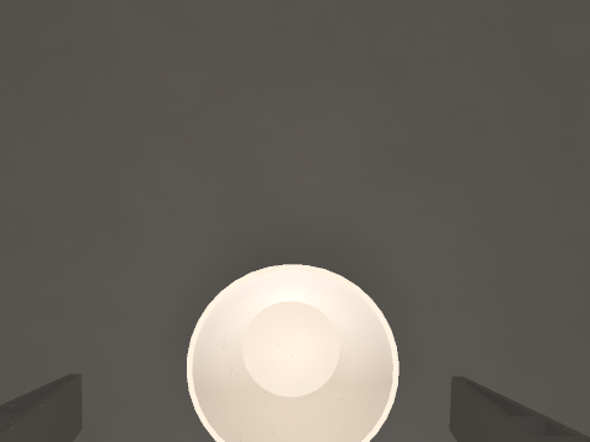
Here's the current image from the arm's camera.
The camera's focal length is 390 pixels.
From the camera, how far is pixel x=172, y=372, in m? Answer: roughly 0.234m
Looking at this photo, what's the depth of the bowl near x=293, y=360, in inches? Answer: roughly 9.2in
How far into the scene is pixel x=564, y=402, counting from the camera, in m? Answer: roughly 0.244m
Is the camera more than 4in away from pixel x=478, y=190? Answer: yes
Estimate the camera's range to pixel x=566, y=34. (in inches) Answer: roughly 9.3in
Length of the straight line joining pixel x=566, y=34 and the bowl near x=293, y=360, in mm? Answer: roughly 251mm
